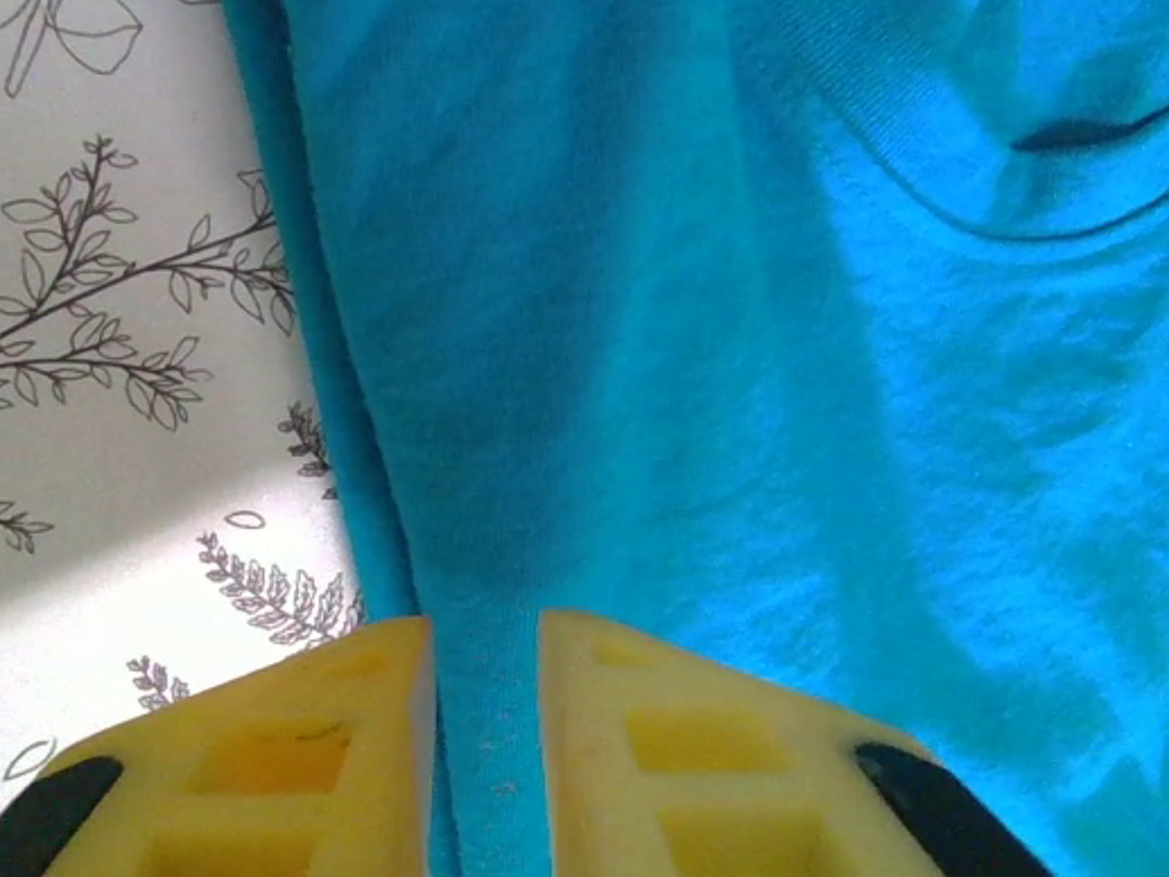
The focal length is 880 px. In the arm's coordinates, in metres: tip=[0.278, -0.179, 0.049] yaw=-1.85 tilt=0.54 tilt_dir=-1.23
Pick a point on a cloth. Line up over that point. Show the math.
Cloth: at (722, 141)
Spot straight below the gripper: (406, 575)
Error right in the picture ≈ 0.043 m
Error up in the picture ≈ 0.056 m
Picture right, in the arm's axes = (cos(yaw), sin(yaw)) = (cos(-1.85), sin(-1.85)) = (-0.276, -0.961)
Picture up, in the arm's axes = (-sin(yaw), cos(yaw)) = (0.961, -0.276)
Move = error right × picture right + error up × picture up = 0.043 × (-0.276, -0.961) + 0.056 × (0.961, -0.276) = (0.042, -0.057) m
Target = tip + move = (0.278, -0.179) + (0.042, -0.057) = (0.320, -0.236) m
Length of the move = √(0.042² + (-0.057)²) = 0.071 m
Lined up before moving (within 0.02 m)? 0.071 ≥ 0.02, so no
